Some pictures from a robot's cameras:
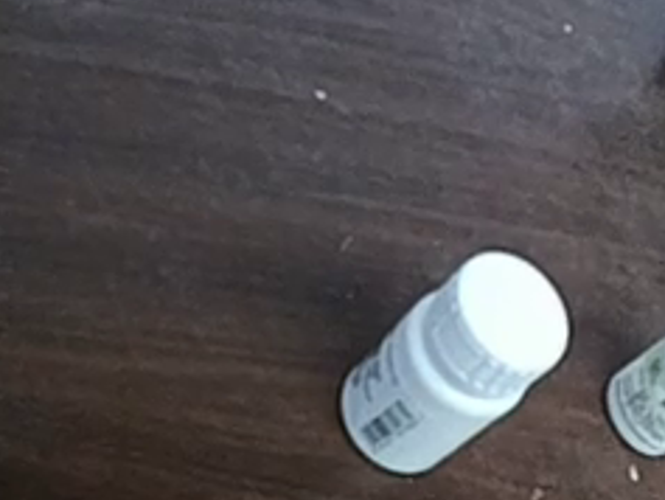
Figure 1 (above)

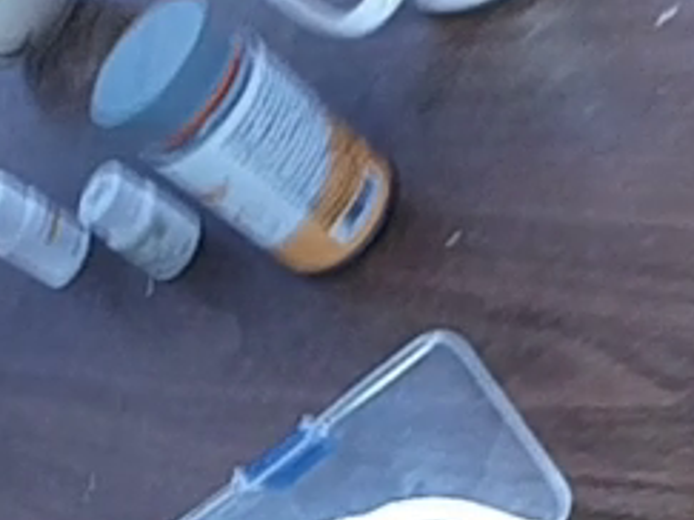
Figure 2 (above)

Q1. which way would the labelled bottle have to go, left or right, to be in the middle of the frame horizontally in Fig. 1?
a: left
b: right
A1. a

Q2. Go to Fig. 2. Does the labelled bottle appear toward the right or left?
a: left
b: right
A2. a

